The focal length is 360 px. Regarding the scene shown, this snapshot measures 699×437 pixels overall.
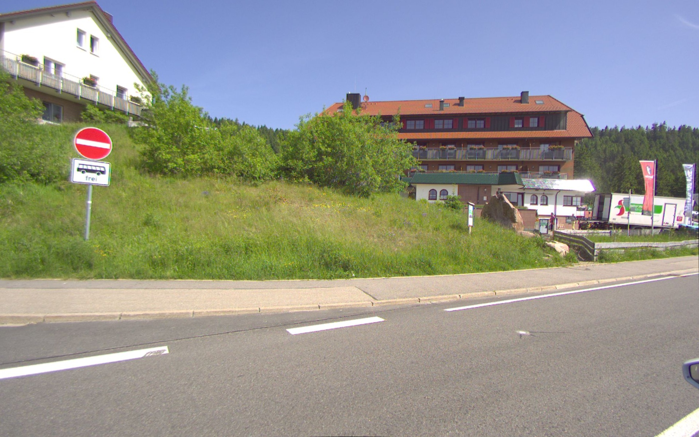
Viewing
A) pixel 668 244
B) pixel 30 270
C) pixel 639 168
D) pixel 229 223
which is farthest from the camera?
pixel 639 168

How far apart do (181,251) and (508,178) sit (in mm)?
37540

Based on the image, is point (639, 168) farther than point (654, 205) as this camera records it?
No

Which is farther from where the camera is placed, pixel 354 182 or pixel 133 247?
pixel 354 182

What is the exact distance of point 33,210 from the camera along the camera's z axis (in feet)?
35.6

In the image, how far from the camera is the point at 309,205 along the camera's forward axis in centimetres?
1526

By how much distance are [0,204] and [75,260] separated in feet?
17.4

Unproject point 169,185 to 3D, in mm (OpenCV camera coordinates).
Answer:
(-7720, -1456, 15121)

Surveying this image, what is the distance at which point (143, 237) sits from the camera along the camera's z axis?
10219mm

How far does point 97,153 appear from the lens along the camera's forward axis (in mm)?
8795

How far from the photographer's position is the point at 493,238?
14.2 meters

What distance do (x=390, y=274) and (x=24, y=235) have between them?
8836mm

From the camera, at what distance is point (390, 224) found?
14.1 m

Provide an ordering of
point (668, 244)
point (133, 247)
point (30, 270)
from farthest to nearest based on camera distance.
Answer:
point (668, 244) → point (133, 247) → point (30, 270)

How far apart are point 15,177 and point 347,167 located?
13.2 meters

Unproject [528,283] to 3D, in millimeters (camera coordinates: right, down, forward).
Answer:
(4098, 1403, 8346)

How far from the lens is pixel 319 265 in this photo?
29.1ft

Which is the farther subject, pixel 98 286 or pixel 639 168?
pixel 639 168

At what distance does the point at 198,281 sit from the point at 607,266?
41.3 ft

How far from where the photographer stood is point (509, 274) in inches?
380

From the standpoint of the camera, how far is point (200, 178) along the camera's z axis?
1618 centimetres

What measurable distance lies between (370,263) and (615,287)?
5.88 meters

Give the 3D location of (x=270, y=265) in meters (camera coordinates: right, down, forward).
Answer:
(-1.92, 1.00, 8.41)
